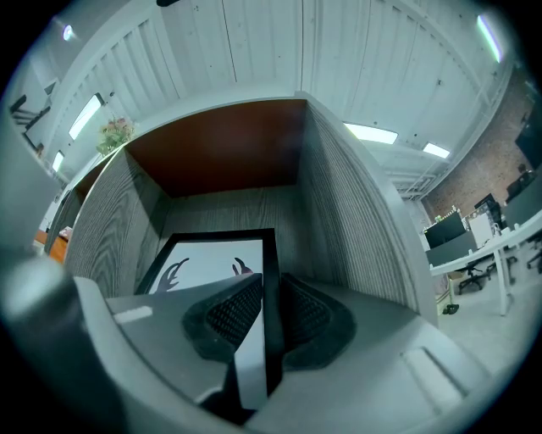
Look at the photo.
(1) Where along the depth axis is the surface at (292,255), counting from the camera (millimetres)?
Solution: 157 millimetres
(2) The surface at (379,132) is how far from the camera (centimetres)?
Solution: 117.0 centimetres
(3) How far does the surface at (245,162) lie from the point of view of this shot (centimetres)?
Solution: 16.6 centimetres
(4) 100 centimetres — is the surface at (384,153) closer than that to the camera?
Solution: no
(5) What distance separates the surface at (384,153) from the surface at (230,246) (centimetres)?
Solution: 285.0 centimetres
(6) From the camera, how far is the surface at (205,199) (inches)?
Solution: 8.2 inches
